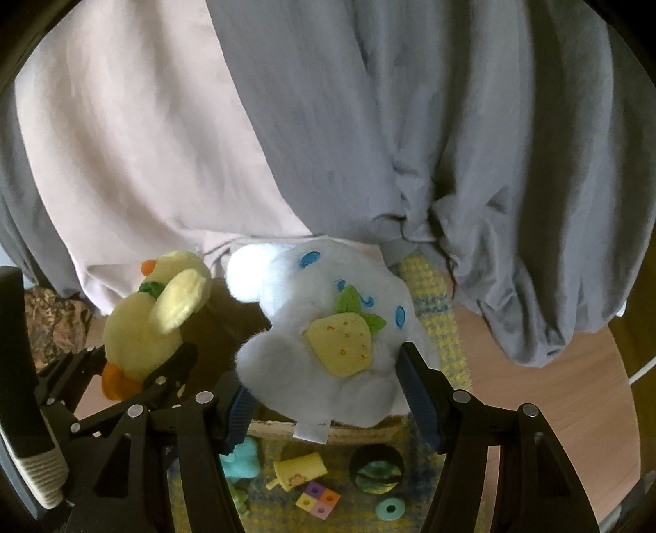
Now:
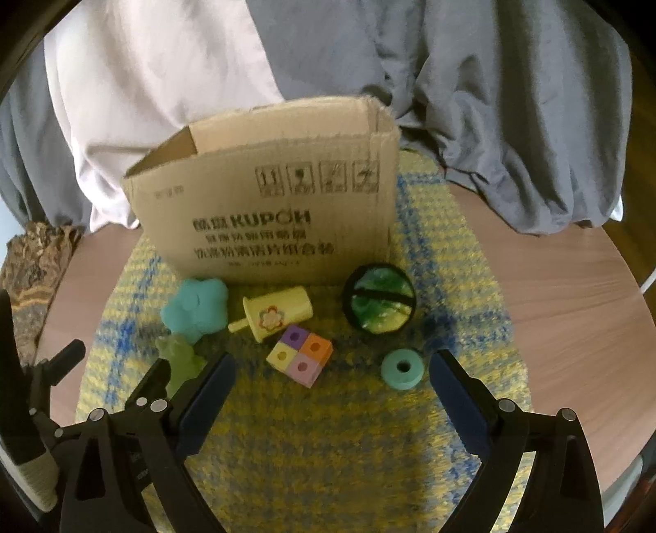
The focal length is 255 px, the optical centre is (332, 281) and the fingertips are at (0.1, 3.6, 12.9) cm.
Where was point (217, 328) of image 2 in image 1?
[252, 475]
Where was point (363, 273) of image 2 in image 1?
[364, 463]
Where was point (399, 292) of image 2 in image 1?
[391, 476]
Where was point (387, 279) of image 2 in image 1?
[383, 469]
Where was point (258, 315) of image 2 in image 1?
[287, 479]
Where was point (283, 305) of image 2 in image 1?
[305, 472]
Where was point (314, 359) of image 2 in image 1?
[329, 505]
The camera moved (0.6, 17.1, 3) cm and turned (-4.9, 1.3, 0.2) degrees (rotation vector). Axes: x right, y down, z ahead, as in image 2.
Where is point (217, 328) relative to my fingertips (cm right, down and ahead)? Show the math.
Same point in image 1: (252, 475)
Lens distortion: too large to triangulate
Depth by eye: about 21.6 cm
Right of the camera: about -10.7 cm
Down from the camera: about 4.3 cm
From the fingertips = (right, down, depth) - fingertips = (-10.7, 4.3, 21.6) - (0.1, 3.6, 12.9) = (-10.8, 0.7, 8.7) cm
Between the fingers? no
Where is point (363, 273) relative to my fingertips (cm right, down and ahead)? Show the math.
Same point in image 1: (364, 463)
Lens distortion: too large to triangulate
Depth by eye: about 19.1 cm
Right of the camera = (x - centre x) * depth / focal length = (363 - 332) * 19.1 / 255 = 2.3 cm
Down from the camera = (y - centre y) * depth / focal length = (273 - 281) * 19.1 / 255 = -0.6 cm
From the fingertips = (right, down, depth) - fingertips = (2.3, -0.6, 19.1) - (0.1, 3.6, 12.9) = (2.2, -4.2, 6.2) cm
Between the fingers? no
